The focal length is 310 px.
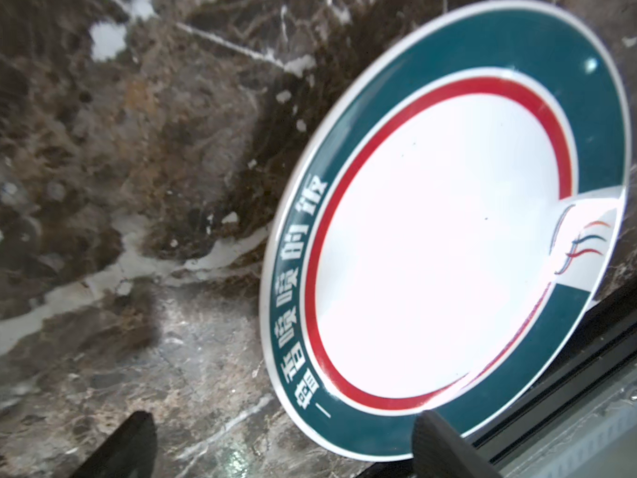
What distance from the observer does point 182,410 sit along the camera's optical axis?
0.397ft

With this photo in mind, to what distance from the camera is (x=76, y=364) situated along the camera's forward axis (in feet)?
0.325

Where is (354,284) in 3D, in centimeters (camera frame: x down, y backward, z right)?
(1.8, -13.0, 1.4)

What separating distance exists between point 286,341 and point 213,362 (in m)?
0.034

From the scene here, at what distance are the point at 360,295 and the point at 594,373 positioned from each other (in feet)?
0.751

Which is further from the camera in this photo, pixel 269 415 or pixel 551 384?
pixel 551 384

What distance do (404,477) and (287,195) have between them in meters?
0.194

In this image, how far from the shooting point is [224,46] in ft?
0.306

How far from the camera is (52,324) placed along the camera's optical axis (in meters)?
0.092

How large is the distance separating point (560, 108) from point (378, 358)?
0.122m

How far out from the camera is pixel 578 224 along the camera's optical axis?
0.567ft

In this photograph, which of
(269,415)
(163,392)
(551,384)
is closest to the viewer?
(163,392)

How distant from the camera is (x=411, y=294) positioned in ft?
0.477

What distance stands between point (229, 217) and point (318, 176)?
34mm

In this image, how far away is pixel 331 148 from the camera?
9.8 centimetres

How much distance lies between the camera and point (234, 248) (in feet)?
0.367

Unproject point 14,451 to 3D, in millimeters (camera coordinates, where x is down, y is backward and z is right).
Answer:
(71, -98, -109)

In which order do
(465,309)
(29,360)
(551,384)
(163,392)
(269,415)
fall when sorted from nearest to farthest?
1. (29,360)
2. (163,392)
3. (269,415)
4. (465,309)
5. (551,384)

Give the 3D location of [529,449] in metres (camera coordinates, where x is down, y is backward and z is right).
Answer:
(0.145, -0.245, 0.153)

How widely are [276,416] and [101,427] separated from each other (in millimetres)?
72

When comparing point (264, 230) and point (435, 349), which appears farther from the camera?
point (435, 349)

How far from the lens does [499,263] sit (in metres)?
0.165

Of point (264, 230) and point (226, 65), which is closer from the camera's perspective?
point (226, 65)
